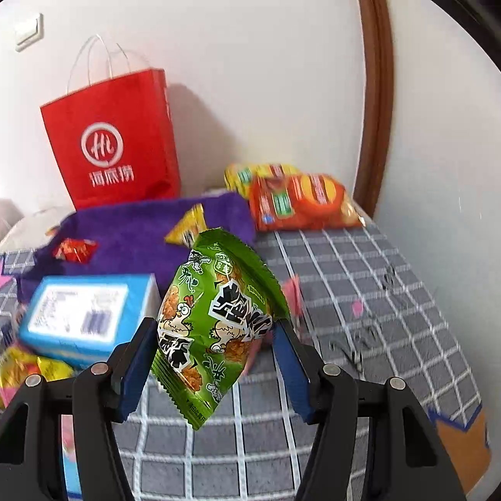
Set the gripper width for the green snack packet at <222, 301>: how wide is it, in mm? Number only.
44

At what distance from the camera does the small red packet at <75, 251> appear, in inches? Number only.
13.2

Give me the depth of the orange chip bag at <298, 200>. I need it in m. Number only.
0.357

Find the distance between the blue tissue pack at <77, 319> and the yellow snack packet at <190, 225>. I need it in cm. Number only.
18.8

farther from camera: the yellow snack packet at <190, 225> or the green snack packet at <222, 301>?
yellow snack packet

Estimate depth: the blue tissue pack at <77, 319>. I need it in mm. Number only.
195

